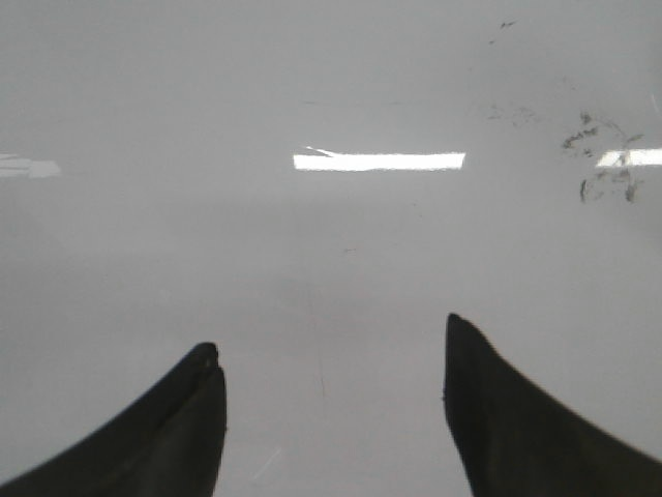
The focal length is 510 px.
Estimate the distance that separates pixel (565,446) and pixel (403,56). I need it in centimetres. Round it.
Roughly 30 centimeters
Estimate the distance that separates pixel (400,28) and pixel (36,250). I need it in centimetres. Round it.
Roughly 29 centimeters
Estimate the distance that separates pixel (617,362) and pixel (508,322). I need it in centimetres. Round it.
Roughly 8 centimeters
How far back from the lens is pixel (400,28) in centimetres? Round it.
Roughly 33 centimeters
From where this photo was taken, how far away is pixel (565,446) in centimetres? Round it.
Roughly 7 centimeters
What is the distance between the camera and pixel (508,322) in centimetres? Round it.
Roughly 34 centimeters
